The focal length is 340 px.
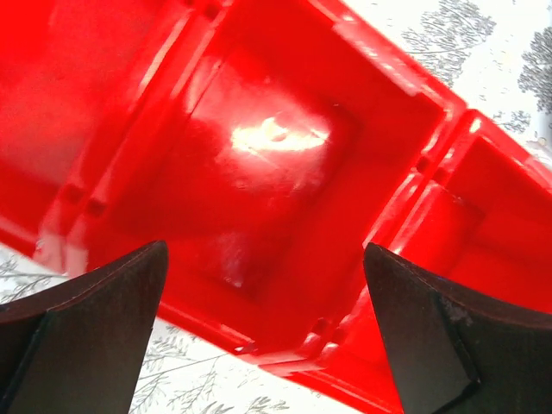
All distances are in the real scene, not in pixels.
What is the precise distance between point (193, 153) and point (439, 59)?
0.579 feet

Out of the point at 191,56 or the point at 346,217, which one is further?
the point at 346,217

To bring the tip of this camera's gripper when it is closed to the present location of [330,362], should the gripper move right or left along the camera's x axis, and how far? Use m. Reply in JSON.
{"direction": "right", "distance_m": 0.032}

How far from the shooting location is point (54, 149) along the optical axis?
0.197m

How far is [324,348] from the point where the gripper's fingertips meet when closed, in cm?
5.7

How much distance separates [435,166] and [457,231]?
0.122m

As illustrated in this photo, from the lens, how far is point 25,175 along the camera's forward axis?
0.644 feet

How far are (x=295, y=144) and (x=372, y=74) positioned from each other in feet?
0.251

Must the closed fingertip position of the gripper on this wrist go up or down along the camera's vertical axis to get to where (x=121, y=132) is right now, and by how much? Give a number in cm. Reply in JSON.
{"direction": "up", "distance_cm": 5.0}

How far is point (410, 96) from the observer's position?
5.88 inches

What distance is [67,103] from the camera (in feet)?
0.635

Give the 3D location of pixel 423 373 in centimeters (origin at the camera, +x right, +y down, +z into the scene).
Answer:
(4.3, 4.5, 9.3)

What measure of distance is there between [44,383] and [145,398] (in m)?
0.195

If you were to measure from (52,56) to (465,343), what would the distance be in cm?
23.2

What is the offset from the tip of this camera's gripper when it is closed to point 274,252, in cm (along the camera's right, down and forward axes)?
(0.5, 1.1, 8.1)

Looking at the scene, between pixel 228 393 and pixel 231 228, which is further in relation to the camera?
pixel 228 393

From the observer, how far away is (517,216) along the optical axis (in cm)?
21.7

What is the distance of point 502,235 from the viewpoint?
231 millimetres

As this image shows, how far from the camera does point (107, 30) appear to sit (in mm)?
190

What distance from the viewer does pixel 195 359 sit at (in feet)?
0.772

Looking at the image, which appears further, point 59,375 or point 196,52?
point 196,52

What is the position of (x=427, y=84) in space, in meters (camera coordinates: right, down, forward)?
(0.069, -0.055, 0.146)

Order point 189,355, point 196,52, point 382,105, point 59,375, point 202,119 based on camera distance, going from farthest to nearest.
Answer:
point 189,355 > point 202,119 > point 382,105 > point 196,52 > point 59,375

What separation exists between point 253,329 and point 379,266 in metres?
0.098

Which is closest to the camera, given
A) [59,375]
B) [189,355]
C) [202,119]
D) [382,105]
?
[59,375]

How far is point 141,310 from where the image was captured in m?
0.121

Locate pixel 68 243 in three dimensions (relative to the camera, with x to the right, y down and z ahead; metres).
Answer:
(-0.087, 0.014, 0.145)
